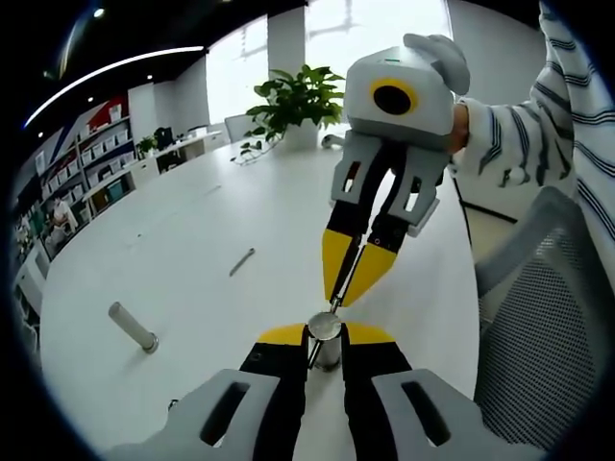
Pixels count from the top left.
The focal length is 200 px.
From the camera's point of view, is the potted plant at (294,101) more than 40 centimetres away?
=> Yes
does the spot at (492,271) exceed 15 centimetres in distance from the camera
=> Yes
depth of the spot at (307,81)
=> 64.2 centimetres
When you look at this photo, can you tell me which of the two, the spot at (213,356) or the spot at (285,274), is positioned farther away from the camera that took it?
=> The spot at (285,274)
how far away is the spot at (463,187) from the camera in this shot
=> 186.0 centimetres
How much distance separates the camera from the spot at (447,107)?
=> 8.7 centimetres
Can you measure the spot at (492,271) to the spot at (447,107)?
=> 22.3 centimetres
